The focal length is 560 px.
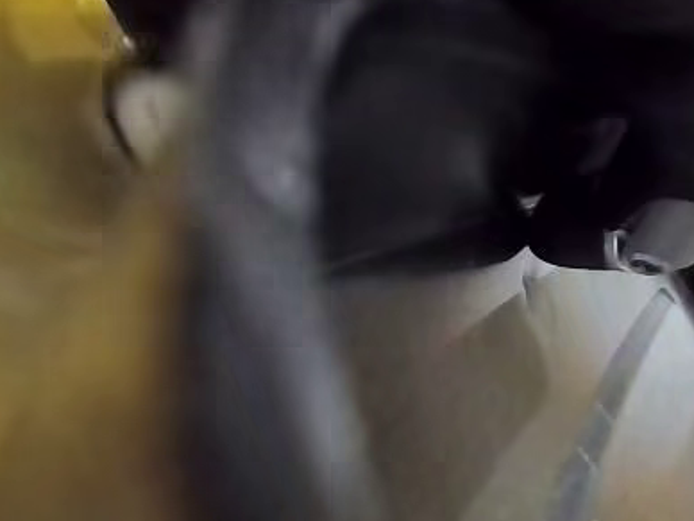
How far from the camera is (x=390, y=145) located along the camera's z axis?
82 millimetres

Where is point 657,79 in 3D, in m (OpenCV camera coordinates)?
(0.032, -0.018, 0.062)

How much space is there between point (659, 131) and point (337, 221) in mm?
42

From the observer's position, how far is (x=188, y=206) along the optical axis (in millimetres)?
80

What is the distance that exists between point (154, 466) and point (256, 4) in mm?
58

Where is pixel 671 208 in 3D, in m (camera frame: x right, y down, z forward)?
(0.046, -0.007, 0.082)

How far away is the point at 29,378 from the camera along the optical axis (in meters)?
0.078

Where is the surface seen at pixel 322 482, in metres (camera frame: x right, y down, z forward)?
(-0.003, 0.032, 0.076)

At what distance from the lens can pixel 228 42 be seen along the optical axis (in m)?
0.075

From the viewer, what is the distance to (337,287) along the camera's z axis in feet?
0.284

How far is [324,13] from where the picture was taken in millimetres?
70

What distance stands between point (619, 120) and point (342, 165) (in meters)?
0.036

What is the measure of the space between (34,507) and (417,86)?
7.4 cm

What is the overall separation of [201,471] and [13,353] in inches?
1.32

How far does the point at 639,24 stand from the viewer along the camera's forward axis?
57 mm

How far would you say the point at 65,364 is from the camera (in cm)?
7.9

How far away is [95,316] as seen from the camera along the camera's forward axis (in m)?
0.082

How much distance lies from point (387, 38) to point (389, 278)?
36 millimetres
